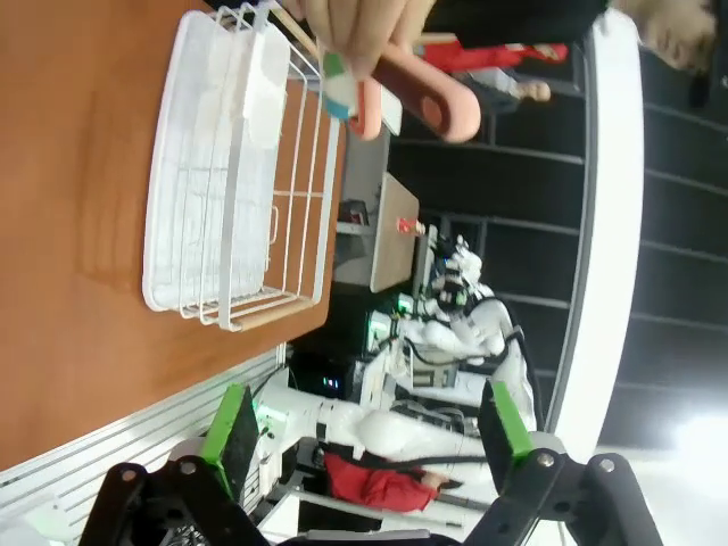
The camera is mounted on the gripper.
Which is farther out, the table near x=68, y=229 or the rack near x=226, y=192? The rack.
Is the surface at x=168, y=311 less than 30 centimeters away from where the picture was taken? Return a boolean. False
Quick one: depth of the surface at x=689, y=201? Approximately 360.9 centimeters.
